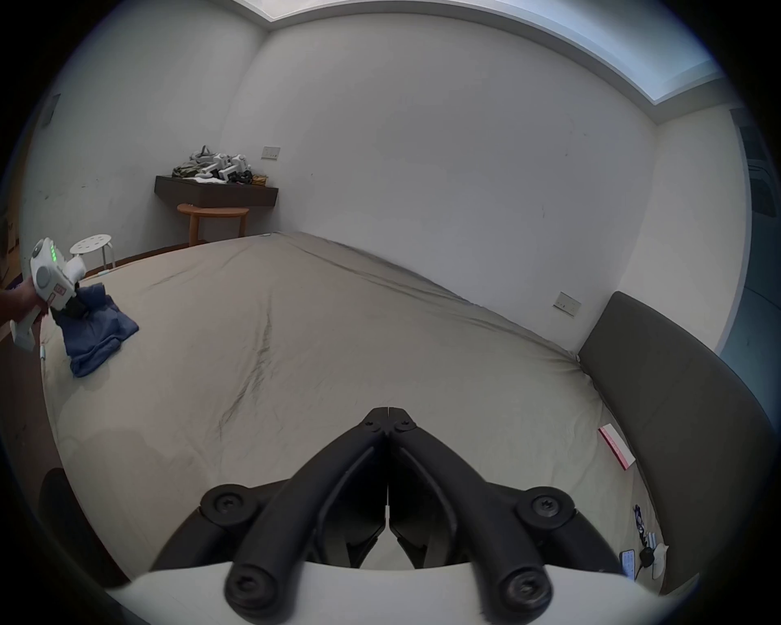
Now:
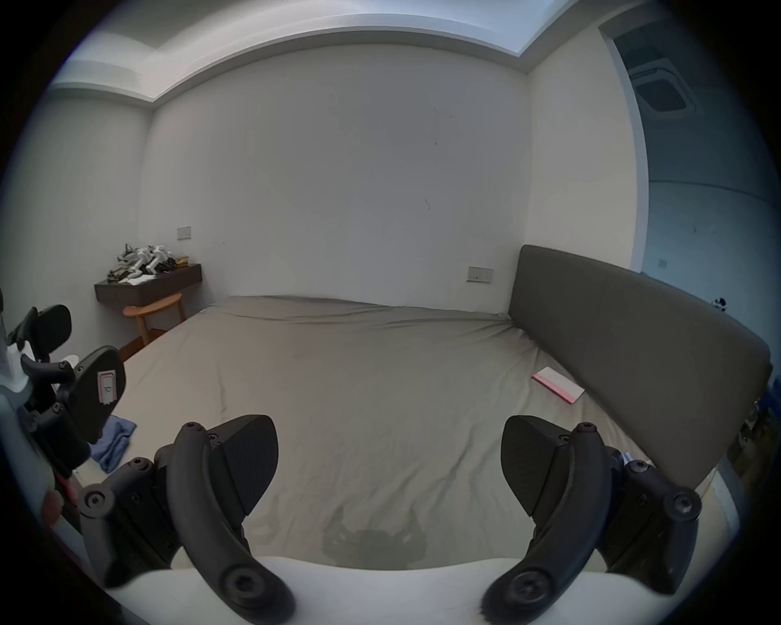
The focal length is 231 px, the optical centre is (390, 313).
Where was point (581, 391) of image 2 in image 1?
[633, 459]
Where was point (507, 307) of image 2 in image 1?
[579, 348]
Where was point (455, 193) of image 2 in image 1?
[572, 211]
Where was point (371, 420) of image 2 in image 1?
[456, 428]
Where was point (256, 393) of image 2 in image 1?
[312, 344]
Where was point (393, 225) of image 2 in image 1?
[503, 218]
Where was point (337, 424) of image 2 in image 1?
[415, 421]
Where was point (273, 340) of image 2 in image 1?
[343, 290]
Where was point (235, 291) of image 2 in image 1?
[307, 228]
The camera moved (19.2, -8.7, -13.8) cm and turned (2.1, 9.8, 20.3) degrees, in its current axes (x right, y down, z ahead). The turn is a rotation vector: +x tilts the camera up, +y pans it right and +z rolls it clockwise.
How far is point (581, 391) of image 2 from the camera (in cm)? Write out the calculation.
Same point in image 1: (633, 459)
Lens distortion: too large to triangulate
Depth ≈ 69.9 cm
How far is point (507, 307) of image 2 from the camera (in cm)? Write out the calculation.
Same point in image 1: (579, 348)
Lens distortion: too large to triangulate
Depth ≈ 148.9 cm
